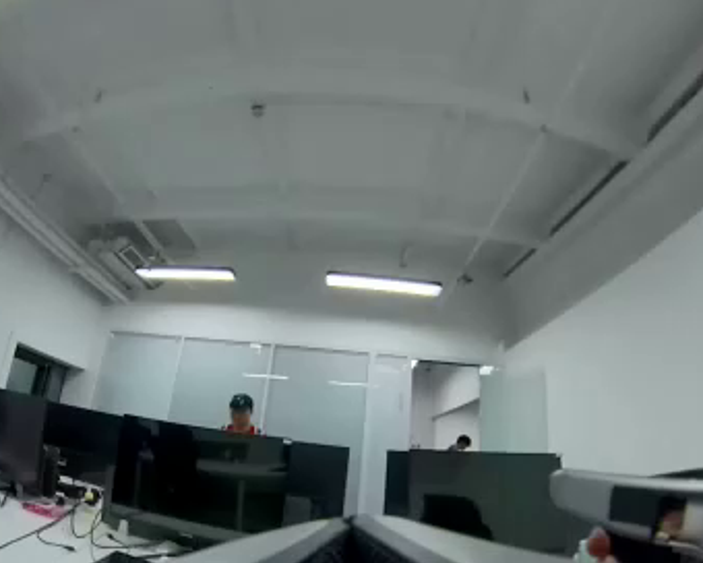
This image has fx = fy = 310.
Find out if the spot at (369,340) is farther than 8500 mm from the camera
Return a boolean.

false

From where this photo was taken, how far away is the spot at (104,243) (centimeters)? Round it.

~325 cm

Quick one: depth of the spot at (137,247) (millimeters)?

~3702 mm

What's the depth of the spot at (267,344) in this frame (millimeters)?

~3551 mm

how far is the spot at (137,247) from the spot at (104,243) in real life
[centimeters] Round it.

~48 cm

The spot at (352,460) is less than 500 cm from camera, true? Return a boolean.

true

